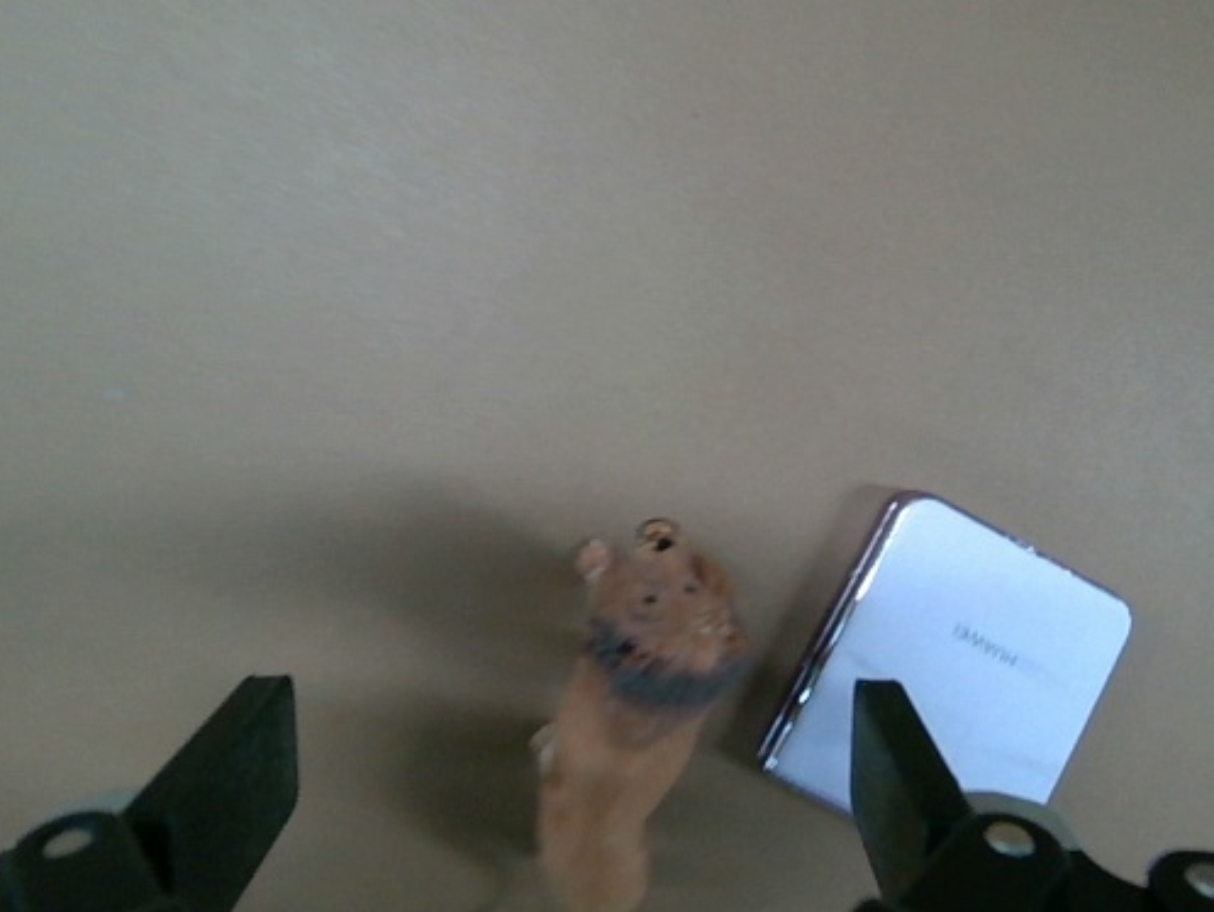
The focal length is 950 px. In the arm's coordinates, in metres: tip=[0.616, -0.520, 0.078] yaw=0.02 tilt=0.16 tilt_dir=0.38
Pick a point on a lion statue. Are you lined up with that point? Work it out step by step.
Lion statue: pixel (635, 720)
Going straight down, the gripper lands at: (549, 567)
Gap right in the picture ≈ 0.014 m
Gap up in the picture ≈ -0.016 m
Picture right, in the arm's axes = (cos(yaw), sin(yaw)) = (cos(0.02), sin(0.02)) = (1.000, 0.020)
Picture up, in the arm's axes = (-sin(yaw), cos(yaw)) = (-0.020, 1.000)
Move = gap right × picture right + gap up × picture up = 0.014 × (1.000, 0.020) + (-0.016) × (-0.020, 1.000) = (0.014, -0.016) m
Goal = tip + move = (0.616, -0.520) + (0.014, -0.016) = (0.630, -0.536) m
Distance to move = √(0.014² + (-0.016)²) = 0.021 m
Lined up (within 0.02 m)? 0.021 ≥ 0.02, so no
